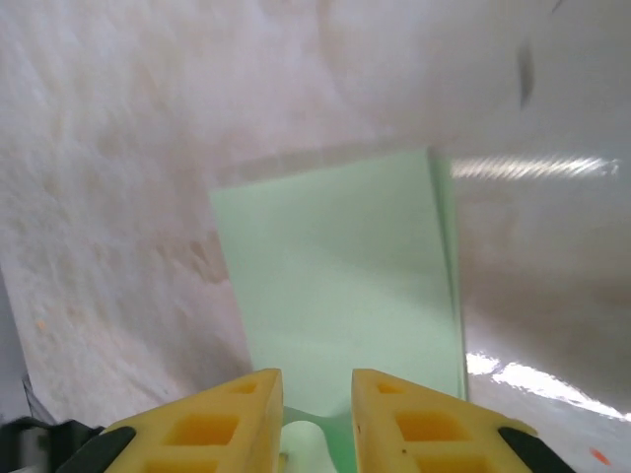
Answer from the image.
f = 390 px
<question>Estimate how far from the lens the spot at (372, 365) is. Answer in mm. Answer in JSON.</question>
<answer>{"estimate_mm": 134}</answer>
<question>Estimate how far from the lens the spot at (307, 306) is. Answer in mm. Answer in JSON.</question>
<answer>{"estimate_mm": 148}</answer>
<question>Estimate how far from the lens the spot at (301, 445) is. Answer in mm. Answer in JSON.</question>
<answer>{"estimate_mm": 166}</answer>
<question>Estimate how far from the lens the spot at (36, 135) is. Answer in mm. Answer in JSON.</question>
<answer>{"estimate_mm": 304}</answer>
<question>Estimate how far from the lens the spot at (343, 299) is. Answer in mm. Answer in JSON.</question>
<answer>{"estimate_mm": 136}</answer>
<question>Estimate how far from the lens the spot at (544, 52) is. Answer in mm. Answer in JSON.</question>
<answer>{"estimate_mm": 84}</answer>
